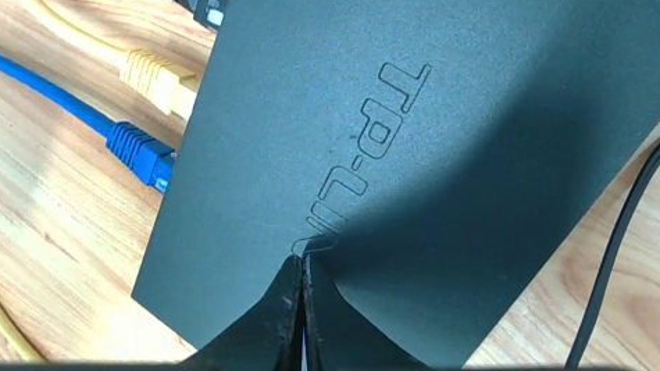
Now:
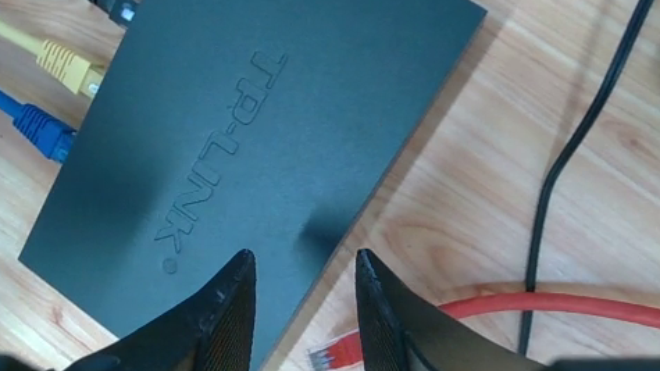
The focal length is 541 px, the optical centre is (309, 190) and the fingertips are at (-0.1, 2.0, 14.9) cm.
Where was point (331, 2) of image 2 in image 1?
out of view
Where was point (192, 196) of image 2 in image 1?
[313, 242]
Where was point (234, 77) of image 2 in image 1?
[357, 97]
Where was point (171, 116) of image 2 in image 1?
[280, 147]
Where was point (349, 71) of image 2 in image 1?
[521, 87]
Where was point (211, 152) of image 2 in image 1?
[334, 191]
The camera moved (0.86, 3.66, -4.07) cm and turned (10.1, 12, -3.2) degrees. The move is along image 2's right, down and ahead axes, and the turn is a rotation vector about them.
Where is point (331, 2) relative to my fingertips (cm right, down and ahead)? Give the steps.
In image 1: out of view, so can't triangulate
Estimated depth ≈ 16.0 cm
Right of the camera = (x − centre x) × depth / focal length = (331 − 309) × 16.0 / 541 = 0.7 cm
Down from the camera = (y − centre y) × depth / focal length = (2 − 190) × 16.0 / 541 = -5.6 cm
From the fingertips = (right, down, depth) − fingertips = (0.7, -5.6, 16.0) − (-0.1, 2.0, 14.9) = (0.8, -7.6, 1.1) cm
Would the fingertips close on that exact spot? no
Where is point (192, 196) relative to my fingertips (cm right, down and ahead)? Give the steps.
In image 1: (313, 242)
Lens distortion: small
With the camera's turn undone = (313, 242) rotated by (-10.1, -12, 3.2) degrees = (190, 340)
Shift in y = 340 − 196 = 144 px
Pixels from centre = 340 − 190 = 150 px
Depth = (focal length × move down − pixels from centre × move ahead) / shift = (541 × 3.66 − 150 × (-4.07)) / 144 = (1980.06 − (-610.5)) / 144 = 2590.56 / 144 = 18.0 cm
Right of the camera = (x − centre x) × depth / focal length = (192 − 309) × 18.0 / 541 = -3.9 cm
Down from the camera = (y − centre y) × depth / focal length = (196 − 190) × 18.0 / 541 = 0.2 cm
From the fingertips = (right, down, depth) − fingertips = (-3.9, 0.2, 18.0) − (-0.1, 2.0, 14.9) = (-3.8, -1.8, 3.1) cm
Would the fingertips close on that exact spot? no
